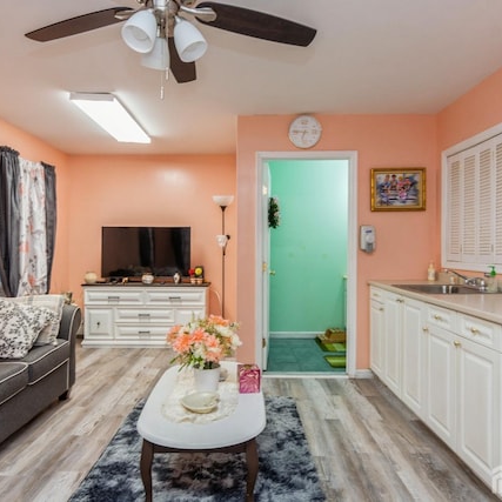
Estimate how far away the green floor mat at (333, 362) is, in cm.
388.6
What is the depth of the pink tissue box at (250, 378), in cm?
191.0
